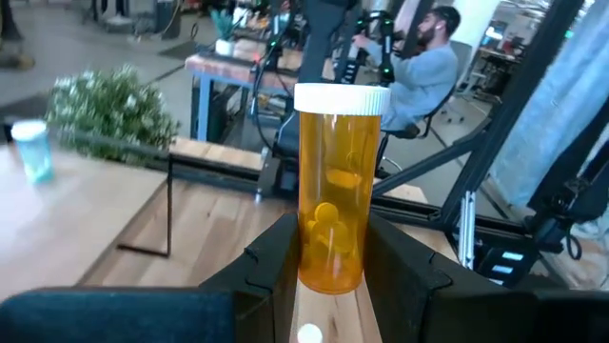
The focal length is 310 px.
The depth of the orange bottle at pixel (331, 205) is 9.2 cm.
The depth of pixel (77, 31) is 432.9 cm.
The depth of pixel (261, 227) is 57.3 cm.
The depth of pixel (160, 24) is 494.3 cm.
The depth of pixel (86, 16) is 496.1 cm.
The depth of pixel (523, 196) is 264.7 cm.
